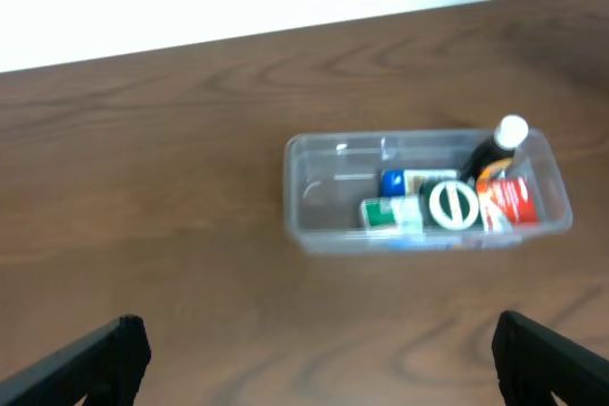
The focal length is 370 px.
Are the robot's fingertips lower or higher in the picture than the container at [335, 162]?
Lower

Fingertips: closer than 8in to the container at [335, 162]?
No

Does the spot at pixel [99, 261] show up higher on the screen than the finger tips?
Yes

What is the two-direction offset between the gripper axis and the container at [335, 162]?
Right 1.2in, then down 3.8in

